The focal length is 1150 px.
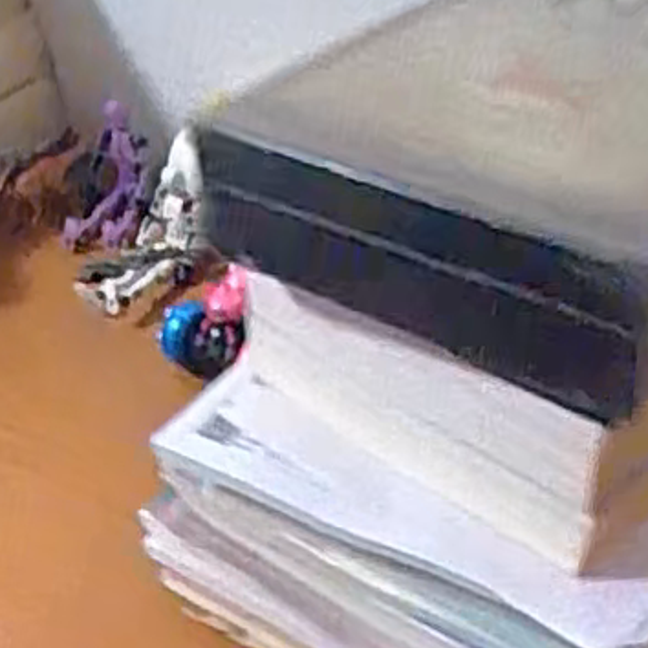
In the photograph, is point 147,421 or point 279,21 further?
point 279,21

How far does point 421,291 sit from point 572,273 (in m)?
0.06

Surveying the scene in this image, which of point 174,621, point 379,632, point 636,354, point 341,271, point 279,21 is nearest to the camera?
point 636,354

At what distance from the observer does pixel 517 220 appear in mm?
326

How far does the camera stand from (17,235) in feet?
2.60

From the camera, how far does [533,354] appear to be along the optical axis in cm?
34.1

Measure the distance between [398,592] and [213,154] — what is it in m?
0.17

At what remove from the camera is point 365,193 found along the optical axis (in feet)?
1.16

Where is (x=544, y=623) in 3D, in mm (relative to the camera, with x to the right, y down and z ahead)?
(76, 103, 383)

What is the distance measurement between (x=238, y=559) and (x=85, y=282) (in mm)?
279

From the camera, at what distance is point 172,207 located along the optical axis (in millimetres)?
728

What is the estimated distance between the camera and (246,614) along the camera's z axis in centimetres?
47.7

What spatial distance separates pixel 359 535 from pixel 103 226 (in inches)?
15.91

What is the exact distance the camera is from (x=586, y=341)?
1.058 feet

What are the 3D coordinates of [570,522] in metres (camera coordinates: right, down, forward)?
(0.080, 0.064, 0.364)

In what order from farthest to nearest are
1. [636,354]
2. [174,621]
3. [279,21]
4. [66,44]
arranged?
[66,44]
[279,21]
[174,621]
[636,354]

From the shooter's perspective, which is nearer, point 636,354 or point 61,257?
point 636,354

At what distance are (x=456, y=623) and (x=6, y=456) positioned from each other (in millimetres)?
329

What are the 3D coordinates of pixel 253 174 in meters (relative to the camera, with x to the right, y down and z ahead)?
(-0.022, -0.047, 0.387)

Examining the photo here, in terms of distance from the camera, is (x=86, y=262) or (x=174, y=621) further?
(x=86, y=262)

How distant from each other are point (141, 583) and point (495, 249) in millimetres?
335

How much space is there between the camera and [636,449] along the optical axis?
371 millimetres

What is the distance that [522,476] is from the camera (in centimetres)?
37.2
